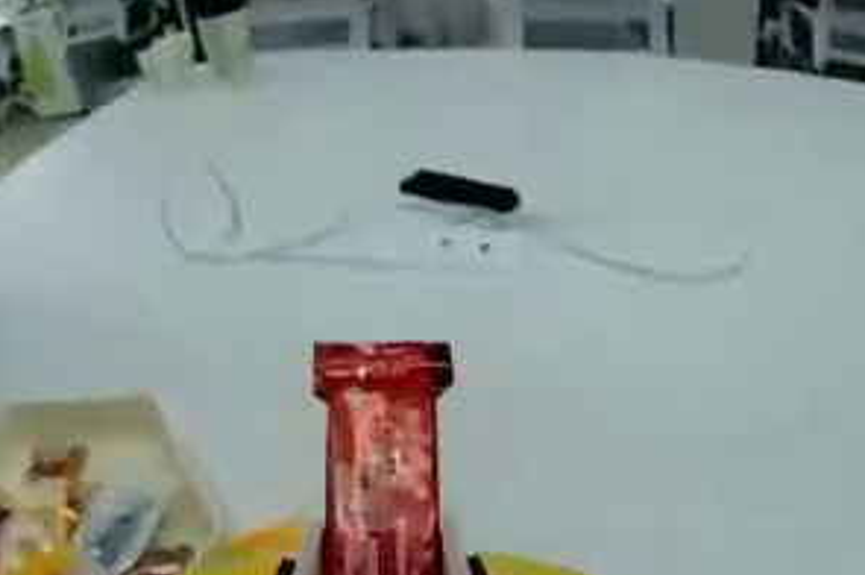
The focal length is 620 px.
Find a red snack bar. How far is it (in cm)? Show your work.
Pixel: (382, 547)
Opposite edges: (326, 526), (438, 526)
Size in the image = 438 - 326 = 112 px
Real size ≈ 2.4 cm
Distance from the camera = focal length × real size / size in the image = 620 × 2.4 / 112 = 13.3 cm
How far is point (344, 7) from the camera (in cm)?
193.7
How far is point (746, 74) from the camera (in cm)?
81.2
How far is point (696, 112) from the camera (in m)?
0.695
